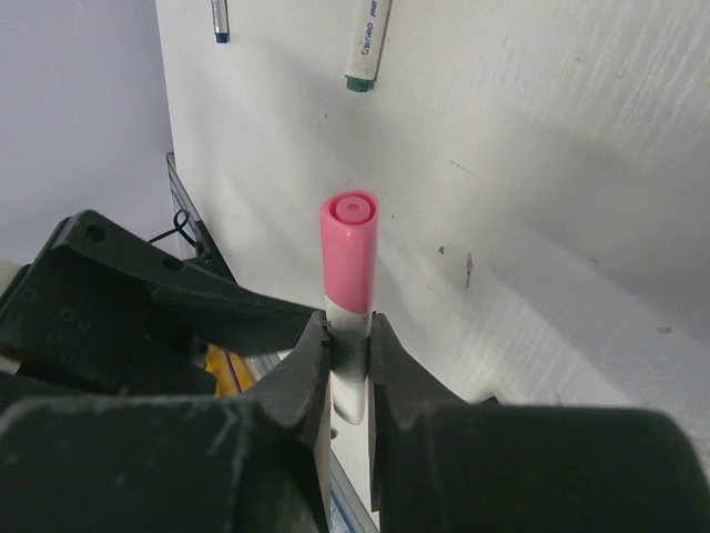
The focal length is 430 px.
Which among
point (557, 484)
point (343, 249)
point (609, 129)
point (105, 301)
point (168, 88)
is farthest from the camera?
point (168, 88)

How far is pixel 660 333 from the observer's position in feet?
0.371

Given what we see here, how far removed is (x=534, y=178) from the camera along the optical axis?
0.445 ft

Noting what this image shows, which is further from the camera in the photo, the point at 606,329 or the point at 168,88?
the point at 168,88

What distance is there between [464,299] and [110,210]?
769 mm

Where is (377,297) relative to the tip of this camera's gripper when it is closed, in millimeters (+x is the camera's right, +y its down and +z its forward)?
(13, -3, 86)

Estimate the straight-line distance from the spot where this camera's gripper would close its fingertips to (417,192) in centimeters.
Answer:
6.9

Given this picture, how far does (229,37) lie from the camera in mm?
346

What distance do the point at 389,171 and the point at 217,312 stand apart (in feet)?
0.329

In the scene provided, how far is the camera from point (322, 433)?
8.4 centimetres

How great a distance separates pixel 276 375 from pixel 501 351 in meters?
0.104

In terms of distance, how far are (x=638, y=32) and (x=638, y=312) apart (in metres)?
0.070

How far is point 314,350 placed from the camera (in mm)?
105

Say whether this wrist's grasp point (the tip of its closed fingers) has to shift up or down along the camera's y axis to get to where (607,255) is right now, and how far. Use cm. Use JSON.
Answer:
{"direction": "up", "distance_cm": 2.1}

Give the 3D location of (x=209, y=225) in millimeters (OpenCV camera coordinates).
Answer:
(-197, -58, 574)

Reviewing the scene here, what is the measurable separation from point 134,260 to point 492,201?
146mm

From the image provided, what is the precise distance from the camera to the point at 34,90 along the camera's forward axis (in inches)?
24.10

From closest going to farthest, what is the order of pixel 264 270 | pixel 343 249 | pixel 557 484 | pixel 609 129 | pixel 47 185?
pixel 557 484
pixel 343 249
pixel 609 129
pixel 264 270
pixel 47 185

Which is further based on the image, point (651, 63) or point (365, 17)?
point (365, 17)

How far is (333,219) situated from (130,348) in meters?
0.144

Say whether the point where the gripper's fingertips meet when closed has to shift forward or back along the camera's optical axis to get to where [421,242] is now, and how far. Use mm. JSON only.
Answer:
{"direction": "forward", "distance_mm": 43}

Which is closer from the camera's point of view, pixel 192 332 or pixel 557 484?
pixel 557 484

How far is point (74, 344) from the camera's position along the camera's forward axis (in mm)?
168

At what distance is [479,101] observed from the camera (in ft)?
0.482

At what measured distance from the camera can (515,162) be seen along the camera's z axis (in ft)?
0.461

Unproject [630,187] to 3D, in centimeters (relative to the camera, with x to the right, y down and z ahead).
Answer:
(7.1, -2.1, 11.1)

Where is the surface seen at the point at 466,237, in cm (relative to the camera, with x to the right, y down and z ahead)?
(4.2, -1.3, 16.7)
